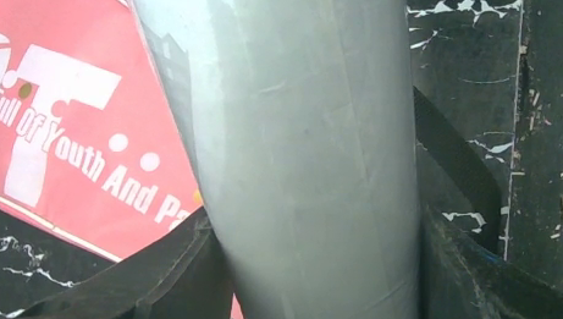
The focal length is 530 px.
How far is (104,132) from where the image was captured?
342 mm

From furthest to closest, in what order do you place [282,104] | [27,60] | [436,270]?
[27,60] > [436,270] > [282,104]

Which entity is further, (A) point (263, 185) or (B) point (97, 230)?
(B) point (97, 230)

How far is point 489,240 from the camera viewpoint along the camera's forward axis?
0.26 metres

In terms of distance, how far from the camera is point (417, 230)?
12.0cm

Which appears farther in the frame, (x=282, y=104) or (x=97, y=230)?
(x=97, y=230)

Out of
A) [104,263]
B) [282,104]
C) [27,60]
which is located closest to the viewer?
[282,104]

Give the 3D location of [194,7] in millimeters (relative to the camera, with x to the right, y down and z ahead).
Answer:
(-14, -24, 86)

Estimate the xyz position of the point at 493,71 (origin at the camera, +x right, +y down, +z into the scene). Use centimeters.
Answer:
(11.5, -4.8, 27.5)

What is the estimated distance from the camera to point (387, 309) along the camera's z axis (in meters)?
0.12

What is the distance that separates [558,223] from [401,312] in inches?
7.17

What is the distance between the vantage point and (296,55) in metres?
0.09

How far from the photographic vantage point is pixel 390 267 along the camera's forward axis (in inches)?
4.41

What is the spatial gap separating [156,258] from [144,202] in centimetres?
23.1

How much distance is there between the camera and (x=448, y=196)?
27.5 centimetres

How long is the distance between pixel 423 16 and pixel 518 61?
5.9 cm

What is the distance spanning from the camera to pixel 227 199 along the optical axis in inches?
4.16

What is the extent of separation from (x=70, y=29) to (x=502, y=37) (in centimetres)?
27.9

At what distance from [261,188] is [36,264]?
0.32m

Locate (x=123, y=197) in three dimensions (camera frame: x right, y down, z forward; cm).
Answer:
(-9.4, 2.3, 32.9)

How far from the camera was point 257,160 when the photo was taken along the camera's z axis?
9.7 centimetres

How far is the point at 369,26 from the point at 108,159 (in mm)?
275

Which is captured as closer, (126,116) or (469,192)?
(469,192)
